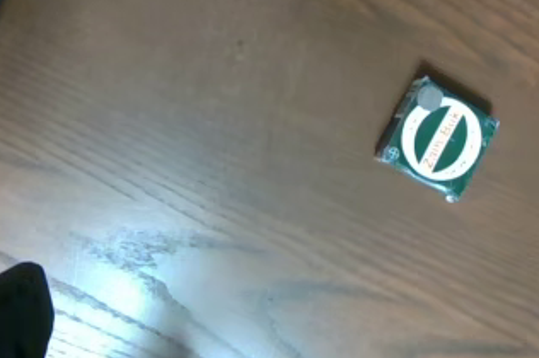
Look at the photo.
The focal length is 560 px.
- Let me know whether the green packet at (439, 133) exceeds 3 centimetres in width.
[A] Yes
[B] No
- A
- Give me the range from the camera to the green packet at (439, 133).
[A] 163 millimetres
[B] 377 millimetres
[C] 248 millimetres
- B
